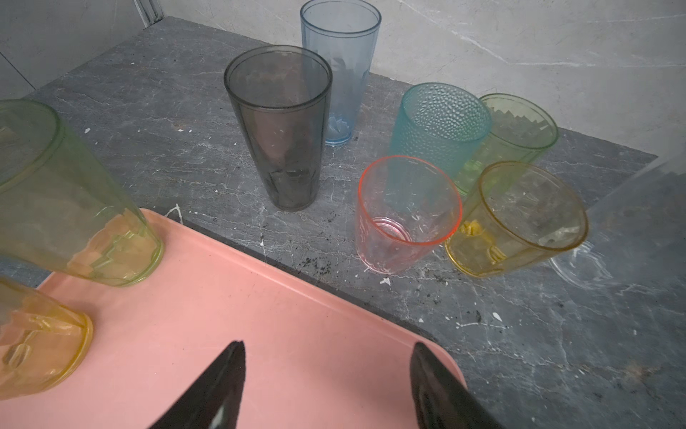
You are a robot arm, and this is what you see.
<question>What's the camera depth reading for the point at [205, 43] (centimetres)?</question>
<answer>About 48.2 centimeters</answer>
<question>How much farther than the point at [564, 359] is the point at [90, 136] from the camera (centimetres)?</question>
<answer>About 11.9 centimeters</answer>
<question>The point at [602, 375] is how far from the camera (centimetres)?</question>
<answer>About 21.6 centimeters</answer>
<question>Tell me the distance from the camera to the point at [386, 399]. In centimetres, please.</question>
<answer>About 19.7 centimeters</answer>
